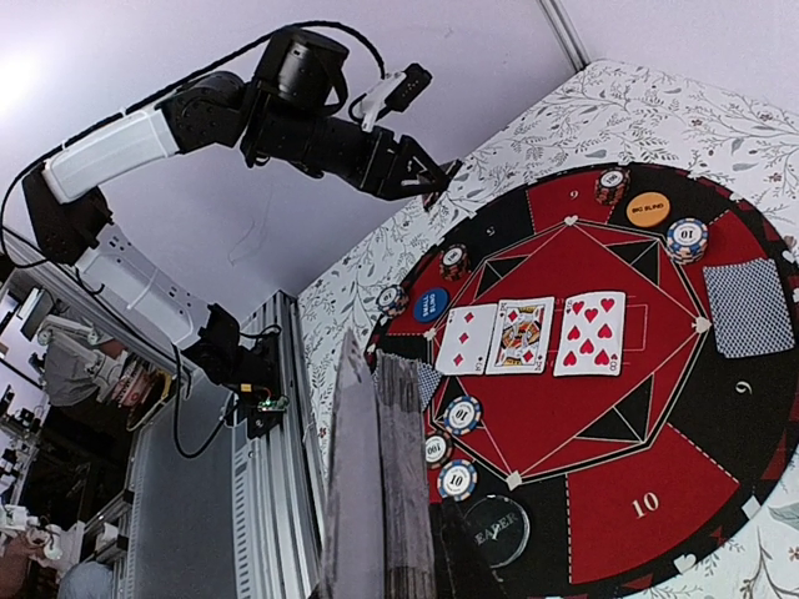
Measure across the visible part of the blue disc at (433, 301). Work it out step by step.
Actual size ≈ 4.9 cm
Edges: (416, 320), (445, 290)
Size in pixels = √((445 - 416)² + (320 - 290)²) = 42 px
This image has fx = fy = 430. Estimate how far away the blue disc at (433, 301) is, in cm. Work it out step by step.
Depth = focal length × actual size / size in pixels = 430 × 4.9 / 42 = 50.2 cm
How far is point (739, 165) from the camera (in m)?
0.340
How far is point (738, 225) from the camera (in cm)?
31.0
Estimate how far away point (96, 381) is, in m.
1.189
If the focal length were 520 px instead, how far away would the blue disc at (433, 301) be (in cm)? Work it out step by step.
Depth = focal length × actual size / size in pixels = 520 × 4.9 / 42 = 60.7 cm
